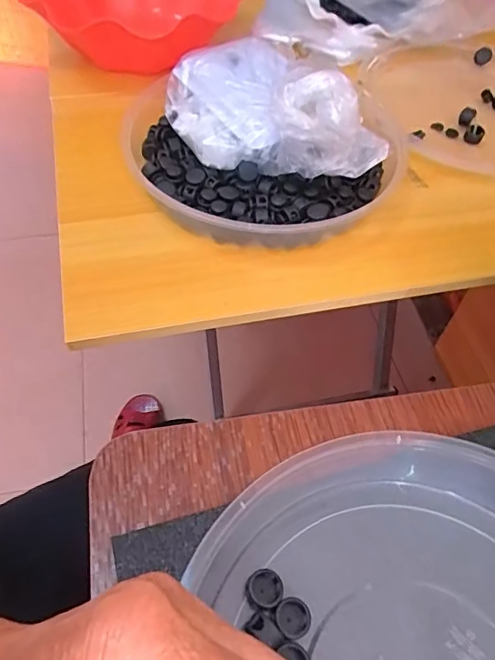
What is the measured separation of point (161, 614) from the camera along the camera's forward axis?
12.6cm

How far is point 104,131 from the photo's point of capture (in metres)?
0.480

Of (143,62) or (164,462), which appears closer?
(164,462)

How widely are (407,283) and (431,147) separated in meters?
0.183

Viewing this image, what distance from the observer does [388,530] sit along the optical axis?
27.0cm

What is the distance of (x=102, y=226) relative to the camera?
408mm

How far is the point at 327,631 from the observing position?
0.787 feet

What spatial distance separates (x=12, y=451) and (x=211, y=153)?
2.684ft

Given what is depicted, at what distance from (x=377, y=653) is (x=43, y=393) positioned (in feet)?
2.849

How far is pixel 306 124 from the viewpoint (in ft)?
1.210

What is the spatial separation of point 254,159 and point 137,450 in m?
0.246

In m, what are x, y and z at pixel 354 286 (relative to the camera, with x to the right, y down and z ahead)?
(0.079, -0.032, 0.381)

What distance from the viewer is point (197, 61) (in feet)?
1.417

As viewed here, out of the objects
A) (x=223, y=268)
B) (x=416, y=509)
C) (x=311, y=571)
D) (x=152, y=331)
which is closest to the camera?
(x=311, y=571)

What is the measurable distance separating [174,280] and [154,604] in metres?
0.278

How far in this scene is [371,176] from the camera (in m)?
0.432

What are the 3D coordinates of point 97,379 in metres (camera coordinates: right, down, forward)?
(-0.295, 0.098, 0.966)

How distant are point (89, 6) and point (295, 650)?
743 mm

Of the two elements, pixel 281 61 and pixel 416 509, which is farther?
pixel 281 61

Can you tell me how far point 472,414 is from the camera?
0.333m

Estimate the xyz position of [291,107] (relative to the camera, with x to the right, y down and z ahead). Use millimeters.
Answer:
(31, -162, 372)

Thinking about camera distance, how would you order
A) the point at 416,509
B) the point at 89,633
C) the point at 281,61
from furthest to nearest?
the point at 281,61 → the point at 416,509 → the point at 89,633

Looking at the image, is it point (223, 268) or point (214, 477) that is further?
point (223, 268)
